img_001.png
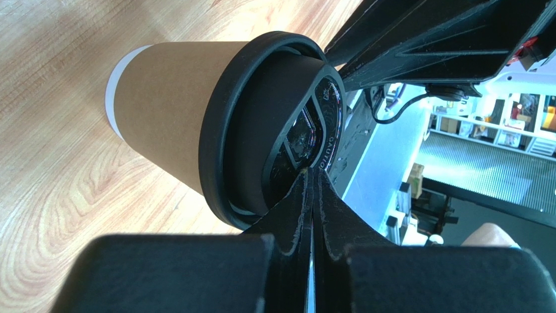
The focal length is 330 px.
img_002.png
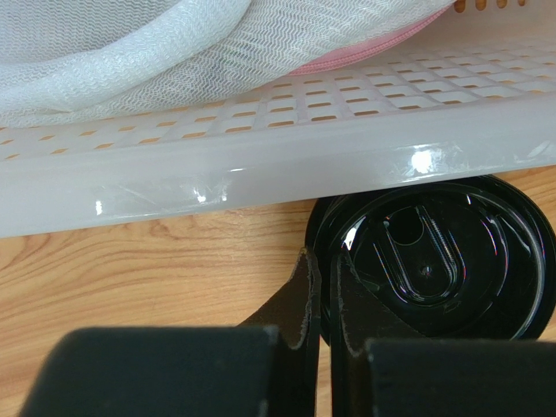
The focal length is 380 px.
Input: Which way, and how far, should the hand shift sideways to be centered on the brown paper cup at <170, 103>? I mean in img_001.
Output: 6 cm to the left.
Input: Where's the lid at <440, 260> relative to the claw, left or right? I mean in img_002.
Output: Hmm, right.
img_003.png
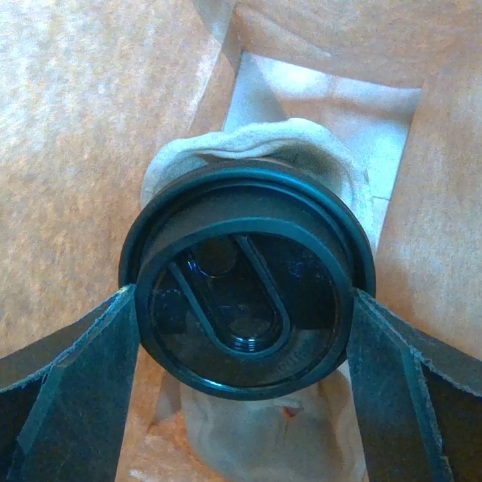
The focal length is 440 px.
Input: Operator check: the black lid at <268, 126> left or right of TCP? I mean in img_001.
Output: left
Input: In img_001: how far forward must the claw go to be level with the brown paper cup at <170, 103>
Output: It's 1 cm.
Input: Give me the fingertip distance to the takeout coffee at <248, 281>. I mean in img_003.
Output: Looks like 1 cm.
